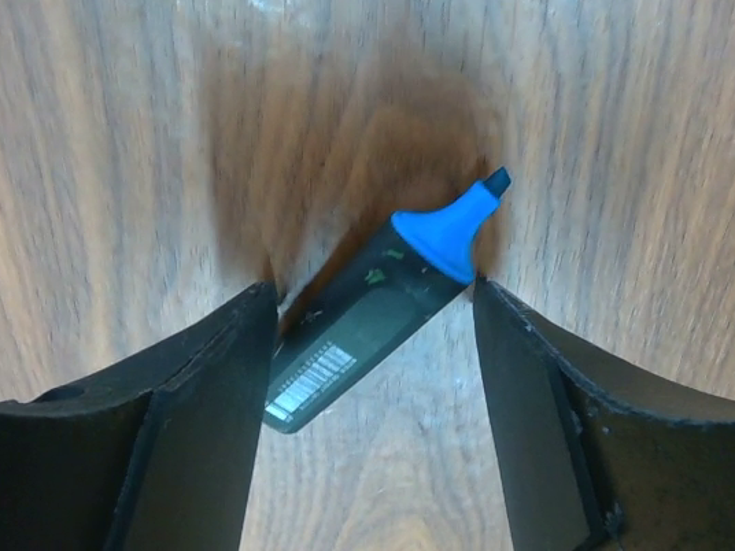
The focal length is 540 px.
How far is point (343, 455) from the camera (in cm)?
17.9
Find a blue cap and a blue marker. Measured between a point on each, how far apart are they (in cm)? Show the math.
Blue cap: pixel (440, 235), depth ≈ 13.0 cm
Blue marker: pixel (413, 266), depth ≈ 13.0 cm
Offset in the image plane ≈ 1.0 cm
Depth offset = 13.0 − 13.0 = 0.0 cm
Total distance = √(offset in the image plane² + depth offset²) = √(1.0² + 0.0²) = 1.0 cm
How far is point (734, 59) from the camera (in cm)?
12.5
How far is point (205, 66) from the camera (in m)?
0.12
